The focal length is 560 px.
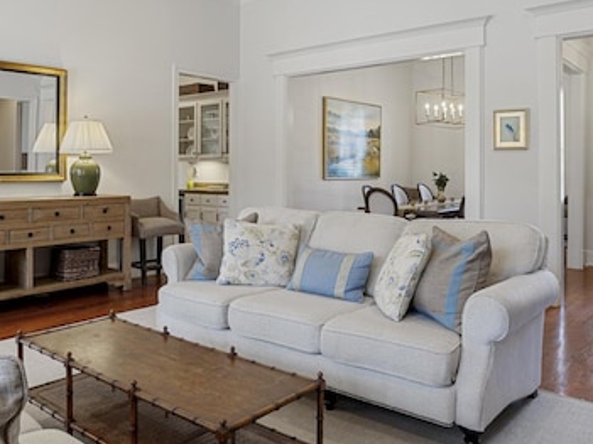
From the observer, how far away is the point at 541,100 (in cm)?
443

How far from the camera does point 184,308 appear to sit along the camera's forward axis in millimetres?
3256

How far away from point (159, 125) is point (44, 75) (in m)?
1.23

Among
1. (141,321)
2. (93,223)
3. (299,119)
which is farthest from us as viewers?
(299,119)

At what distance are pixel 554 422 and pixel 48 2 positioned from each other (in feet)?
16.5

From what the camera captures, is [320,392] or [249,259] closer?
[320,392]

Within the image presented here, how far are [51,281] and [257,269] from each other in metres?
2.48

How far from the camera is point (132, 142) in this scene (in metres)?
5.70

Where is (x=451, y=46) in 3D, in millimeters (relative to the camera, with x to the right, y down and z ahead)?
(1394, -1572, 4888)

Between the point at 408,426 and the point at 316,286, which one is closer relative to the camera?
the point at 408,426

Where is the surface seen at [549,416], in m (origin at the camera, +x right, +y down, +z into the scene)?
(1.19, 0.91, 2.61)

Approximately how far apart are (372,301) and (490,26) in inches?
117

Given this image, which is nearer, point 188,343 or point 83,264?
point 188,343

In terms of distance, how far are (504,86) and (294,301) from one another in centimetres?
292

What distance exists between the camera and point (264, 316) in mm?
2845

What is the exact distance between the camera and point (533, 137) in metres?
4.50

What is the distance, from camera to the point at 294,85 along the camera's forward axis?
22.7 feet

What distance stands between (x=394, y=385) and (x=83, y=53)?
436cm

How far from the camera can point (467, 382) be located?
2.25 meters

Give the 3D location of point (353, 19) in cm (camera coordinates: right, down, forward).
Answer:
(58, -204, 554)

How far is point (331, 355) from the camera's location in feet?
8.48

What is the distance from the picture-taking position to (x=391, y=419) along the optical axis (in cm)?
260

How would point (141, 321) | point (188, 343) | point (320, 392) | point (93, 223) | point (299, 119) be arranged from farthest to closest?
point (299, 119), point (93, 223), point (141, 321), point (188, 343), point (320, 392)
